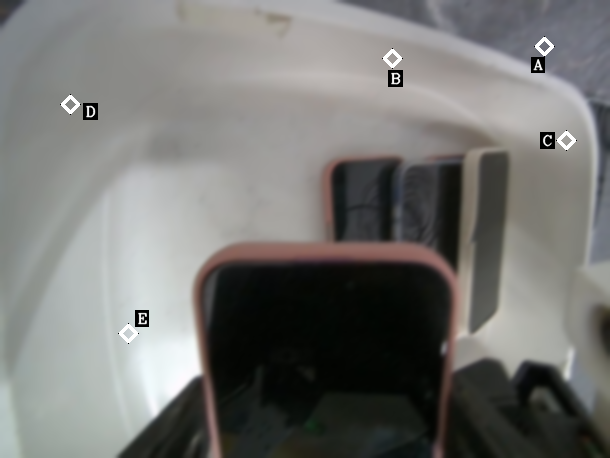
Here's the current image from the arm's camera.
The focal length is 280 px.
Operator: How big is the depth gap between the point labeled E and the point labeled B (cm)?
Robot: 3.4 cm
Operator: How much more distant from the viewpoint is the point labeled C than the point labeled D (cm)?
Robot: 9.4 cm
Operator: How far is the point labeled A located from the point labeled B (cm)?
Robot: 26.7 cm
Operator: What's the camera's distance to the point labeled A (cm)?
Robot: 27.9 cm
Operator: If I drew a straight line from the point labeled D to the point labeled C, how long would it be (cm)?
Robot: 31.2 cm
